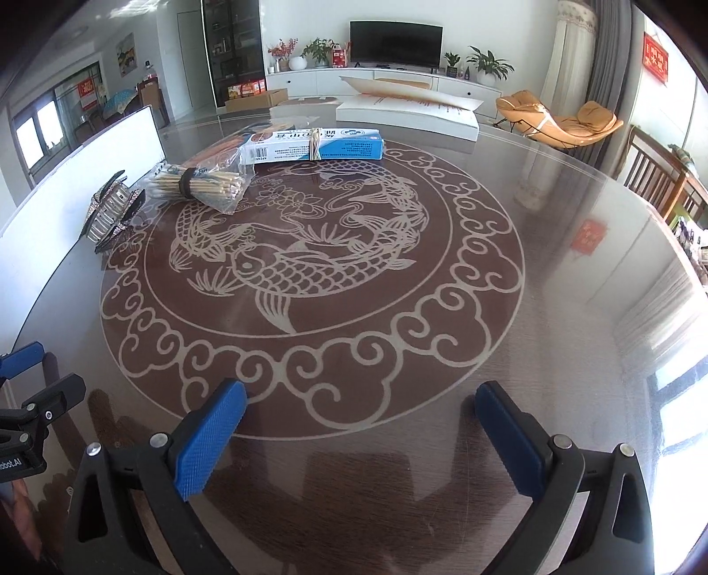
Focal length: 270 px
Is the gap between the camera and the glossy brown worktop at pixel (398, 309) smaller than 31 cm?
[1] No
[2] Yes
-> [2] Yes
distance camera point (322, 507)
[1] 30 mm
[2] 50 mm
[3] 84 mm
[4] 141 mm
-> [3] 84 mm
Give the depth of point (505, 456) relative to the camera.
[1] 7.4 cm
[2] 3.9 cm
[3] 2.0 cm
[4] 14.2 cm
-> [1] 7.4 cm
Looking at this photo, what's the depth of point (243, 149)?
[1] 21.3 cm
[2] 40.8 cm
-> [1] 21.3 cm
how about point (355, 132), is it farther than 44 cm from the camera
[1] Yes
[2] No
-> [2] No
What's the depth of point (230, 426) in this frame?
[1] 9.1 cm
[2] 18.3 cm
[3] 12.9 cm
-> [1] 9.1 cm
